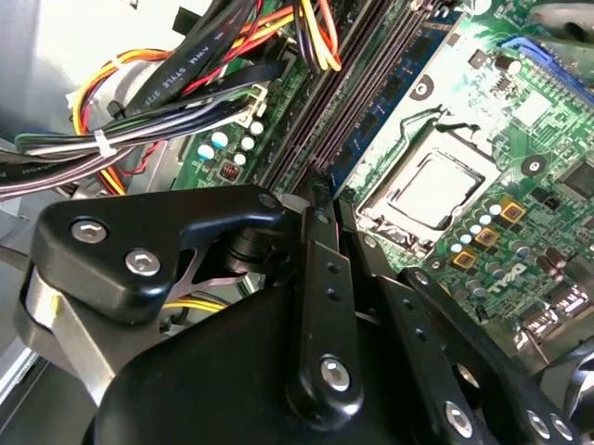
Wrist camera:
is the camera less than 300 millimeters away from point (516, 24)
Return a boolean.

True

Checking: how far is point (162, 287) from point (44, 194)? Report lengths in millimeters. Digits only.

128

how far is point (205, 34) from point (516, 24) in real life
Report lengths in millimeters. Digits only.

131

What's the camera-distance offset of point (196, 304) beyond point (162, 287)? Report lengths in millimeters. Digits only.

138

